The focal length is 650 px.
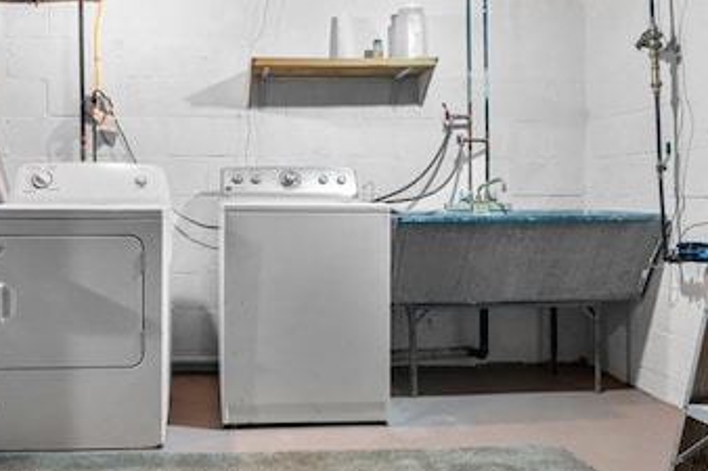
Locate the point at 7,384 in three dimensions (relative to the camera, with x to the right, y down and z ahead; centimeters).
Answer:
(-131, 57, 231)

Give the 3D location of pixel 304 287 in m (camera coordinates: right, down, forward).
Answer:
(-0.22, 0.22, 2.77)

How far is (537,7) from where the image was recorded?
12.9ft

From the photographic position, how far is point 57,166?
2923mm

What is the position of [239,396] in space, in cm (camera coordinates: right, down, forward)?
(-49, 68, 274)

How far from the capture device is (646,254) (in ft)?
11.1

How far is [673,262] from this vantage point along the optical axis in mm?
3304

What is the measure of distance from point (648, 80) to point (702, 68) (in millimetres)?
350

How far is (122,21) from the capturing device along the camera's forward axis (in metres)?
3.40

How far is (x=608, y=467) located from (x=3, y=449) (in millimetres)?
2227

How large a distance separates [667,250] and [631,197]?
413 millimetres

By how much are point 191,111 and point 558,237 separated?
1.97 metres

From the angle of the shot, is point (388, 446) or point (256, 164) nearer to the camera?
point (388, 446)

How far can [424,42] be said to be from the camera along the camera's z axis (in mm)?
3524

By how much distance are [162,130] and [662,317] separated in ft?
8.85

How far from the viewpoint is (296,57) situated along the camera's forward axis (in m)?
3.49

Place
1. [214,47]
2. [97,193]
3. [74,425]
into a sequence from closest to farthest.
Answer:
[74,425] < [97,193] < [214,47]

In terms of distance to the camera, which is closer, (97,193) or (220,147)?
(97,193)

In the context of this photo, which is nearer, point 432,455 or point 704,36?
point 432,455

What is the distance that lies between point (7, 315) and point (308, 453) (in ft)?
4.11

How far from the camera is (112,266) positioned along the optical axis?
7.79 feet

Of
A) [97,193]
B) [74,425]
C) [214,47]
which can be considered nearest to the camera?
[74,425]

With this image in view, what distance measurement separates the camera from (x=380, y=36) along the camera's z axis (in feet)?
12.1
